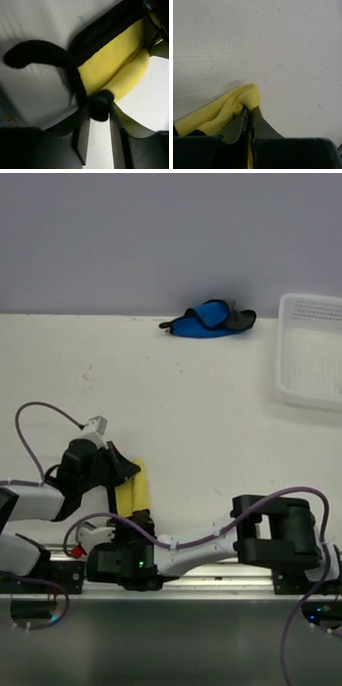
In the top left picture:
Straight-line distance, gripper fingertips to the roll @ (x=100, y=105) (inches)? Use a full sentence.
Measured at the fingertips, my distance to the roll @ (x=100, y=105) is 0.5 inches.

